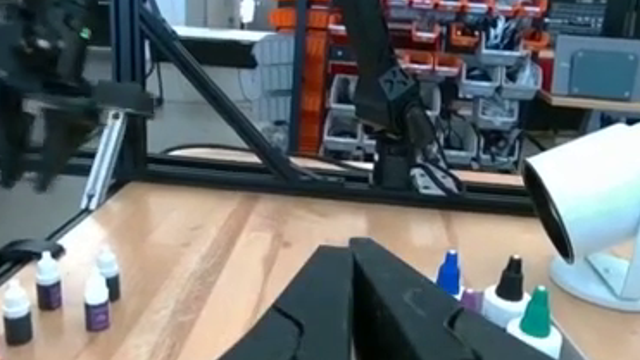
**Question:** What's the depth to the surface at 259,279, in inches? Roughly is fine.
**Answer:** Around 21 inches.

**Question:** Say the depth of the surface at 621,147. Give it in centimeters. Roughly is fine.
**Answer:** Around 50 centimeters.

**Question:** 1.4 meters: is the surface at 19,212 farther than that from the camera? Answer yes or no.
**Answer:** Yes.

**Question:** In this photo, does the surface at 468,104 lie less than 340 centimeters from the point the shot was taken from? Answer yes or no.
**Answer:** Yes.

